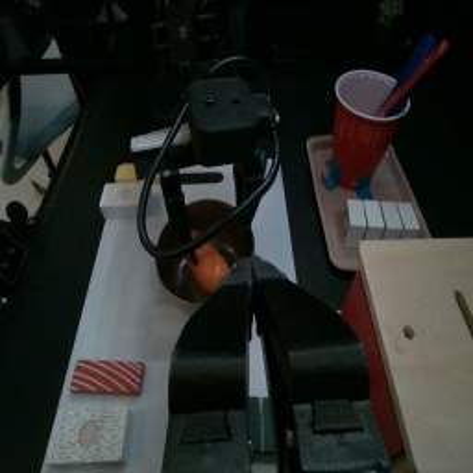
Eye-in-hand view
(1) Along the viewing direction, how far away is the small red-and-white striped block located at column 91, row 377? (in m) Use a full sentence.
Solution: The camera is separated from the small red-and-white striped block located at column 91, row 377 by 0.304 m.
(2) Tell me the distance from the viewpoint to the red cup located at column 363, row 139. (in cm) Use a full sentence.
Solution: The range from the camera to the red cup located at column 363, row 139 is 39.2 cm.
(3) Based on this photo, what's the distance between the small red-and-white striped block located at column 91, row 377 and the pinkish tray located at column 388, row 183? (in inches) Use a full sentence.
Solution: A straight line from the small red-and-white striped block located at column 91, row 377 to the pinkish tray located at column 388, row 183 would be 18.3 in long.
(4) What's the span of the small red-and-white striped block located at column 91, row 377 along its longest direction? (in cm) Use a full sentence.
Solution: The physical length of the small red-and-white striped block located at column 91, row 377 comes to roughly 7.4 cm.
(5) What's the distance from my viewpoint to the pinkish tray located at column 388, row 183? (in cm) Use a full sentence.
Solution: Measured from the camera, the pinkish tray located at column 388, row 183 is 46.7 cm away.
